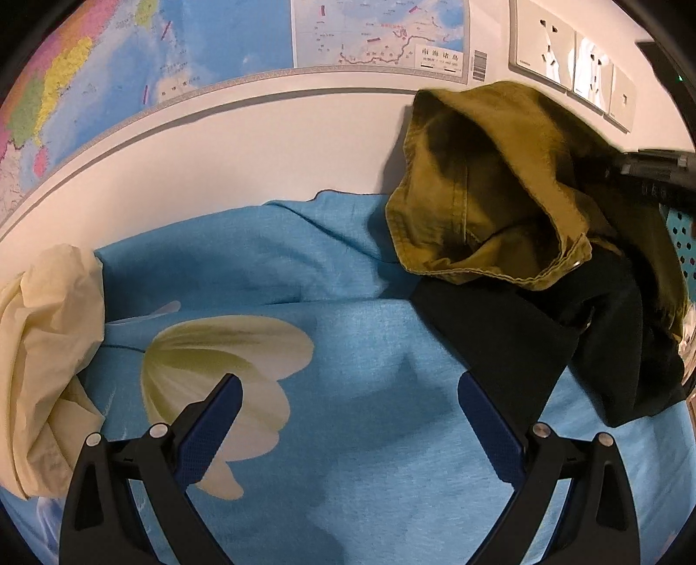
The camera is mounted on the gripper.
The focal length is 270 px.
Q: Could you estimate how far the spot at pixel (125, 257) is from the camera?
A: 0.182 m
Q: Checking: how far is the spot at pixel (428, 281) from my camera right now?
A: 0.176 m
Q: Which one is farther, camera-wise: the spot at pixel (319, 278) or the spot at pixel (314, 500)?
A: The spot at pixel (319, 278)
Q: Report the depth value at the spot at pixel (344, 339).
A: 0.167 m
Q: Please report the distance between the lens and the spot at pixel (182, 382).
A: 0.147 m
